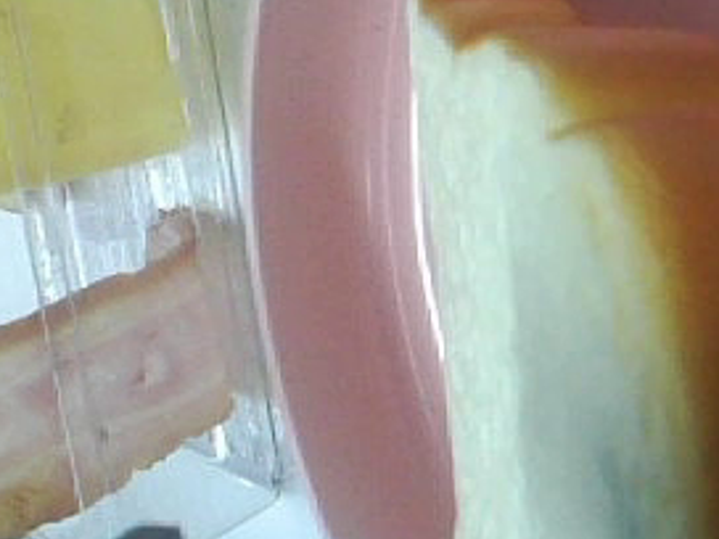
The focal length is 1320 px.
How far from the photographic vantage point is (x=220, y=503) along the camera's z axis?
12.35 inches

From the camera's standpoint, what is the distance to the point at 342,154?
9.19 inches

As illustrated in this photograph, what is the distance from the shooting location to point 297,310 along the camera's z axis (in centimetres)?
23.9

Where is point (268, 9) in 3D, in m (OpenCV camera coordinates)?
(-0.015, -0.043, 0.218)

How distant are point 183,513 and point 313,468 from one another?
0.08m

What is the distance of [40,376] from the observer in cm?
27.8

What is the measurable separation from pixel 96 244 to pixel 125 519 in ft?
0.20

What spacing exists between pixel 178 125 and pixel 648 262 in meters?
0.22

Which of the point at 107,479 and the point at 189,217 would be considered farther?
the point at 189,217

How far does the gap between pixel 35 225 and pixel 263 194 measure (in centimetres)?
6.1

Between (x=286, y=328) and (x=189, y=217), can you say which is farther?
(x=189, y=217)

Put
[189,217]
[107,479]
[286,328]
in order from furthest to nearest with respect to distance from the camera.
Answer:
[189,217], [107,479], [286,328]

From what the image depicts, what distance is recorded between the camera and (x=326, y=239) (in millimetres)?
238

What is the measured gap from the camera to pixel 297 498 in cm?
31.9

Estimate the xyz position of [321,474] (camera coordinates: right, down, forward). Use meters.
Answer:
(-0.007, 0.037, 0.239)

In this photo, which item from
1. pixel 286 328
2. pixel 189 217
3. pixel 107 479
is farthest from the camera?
pixel 189 217

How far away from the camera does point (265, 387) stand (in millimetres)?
313

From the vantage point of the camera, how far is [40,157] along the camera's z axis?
26.8cm

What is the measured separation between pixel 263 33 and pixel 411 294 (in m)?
0.05

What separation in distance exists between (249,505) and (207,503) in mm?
11

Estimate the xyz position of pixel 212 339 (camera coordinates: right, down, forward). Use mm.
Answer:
(-33, 16, 305)

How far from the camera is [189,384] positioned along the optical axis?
302 millimetres
